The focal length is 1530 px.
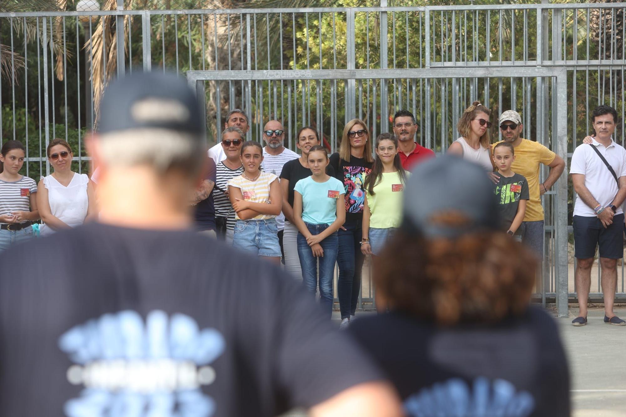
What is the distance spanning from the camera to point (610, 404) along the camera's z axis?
31.4 feet

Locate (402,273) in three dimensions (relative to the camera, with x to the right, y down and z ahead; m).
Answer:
(0.19, 0.14, 3.25)

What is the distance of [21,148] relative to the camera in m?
14.0

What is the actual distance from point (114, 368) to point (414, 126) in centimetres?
1220

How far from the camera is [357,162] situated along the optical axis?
14594 millimetres

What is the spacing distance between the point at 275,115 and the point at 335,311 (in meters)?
2.58

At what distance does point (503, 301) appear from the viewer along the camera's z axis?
3.14 metres

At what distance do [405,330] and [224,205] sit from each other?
36.0 ft

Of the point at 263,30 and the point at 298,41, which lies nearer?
the point at 263,30

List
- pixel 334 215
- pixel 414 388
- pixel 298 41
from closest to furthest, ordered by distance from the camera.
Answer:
pixel 414 388 < pixel 334 215 < pixel 298 41

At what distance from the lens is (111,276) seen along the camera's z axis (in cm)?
257

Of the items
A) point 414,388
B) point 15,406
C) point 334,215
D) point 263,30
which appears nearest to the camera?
point 15,406

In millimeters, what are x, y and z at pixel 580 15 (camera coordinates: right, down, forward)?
(4909, -3540, 28047)

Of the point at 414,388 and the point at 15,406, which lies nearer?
the point at 15,406

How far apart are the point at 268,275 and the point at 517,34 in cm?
2865

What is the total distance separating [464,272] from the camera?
314 centimetres

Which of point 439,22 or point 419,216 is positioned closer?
point 419,216

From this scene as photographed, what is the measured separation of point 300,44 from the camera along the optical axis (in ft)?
118

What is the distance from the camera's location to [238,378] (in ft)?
8.55

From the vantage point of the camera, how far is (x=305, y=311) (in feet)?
8.67

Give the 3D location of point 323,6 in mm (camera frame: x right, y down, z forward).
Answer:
(213, -4099, 31016)

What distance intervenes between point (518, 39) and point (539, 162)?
16431 millimetres

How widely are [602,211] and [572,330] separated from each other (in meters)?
1.26
